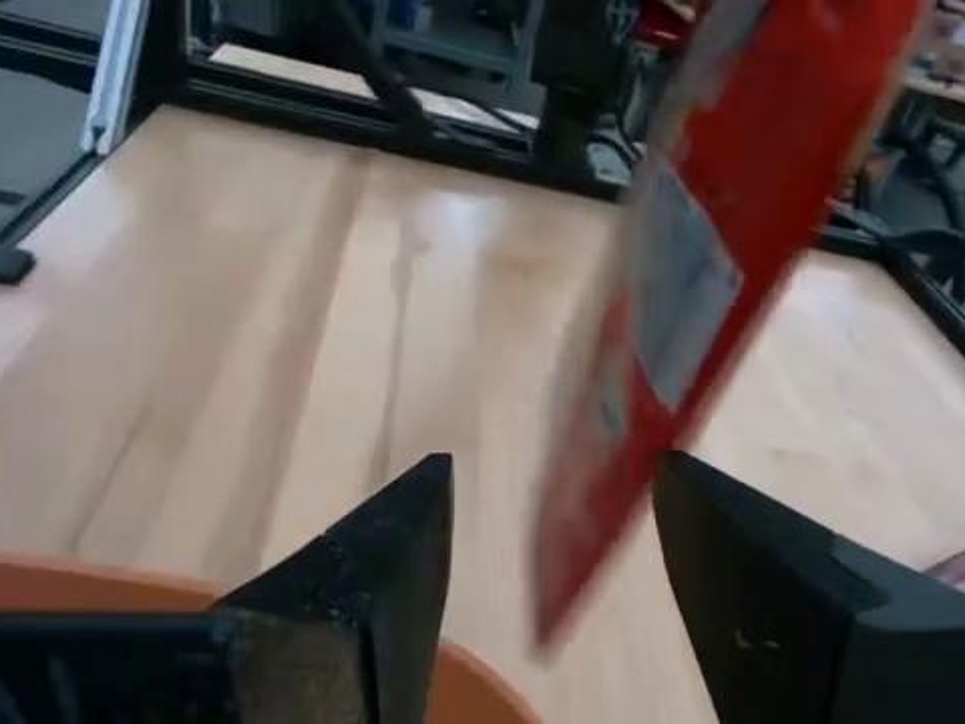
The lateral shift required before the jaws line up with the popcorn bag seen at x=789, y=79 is 3.2 centimeters right.
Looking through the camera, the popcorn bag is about 9.2 centimeters away.
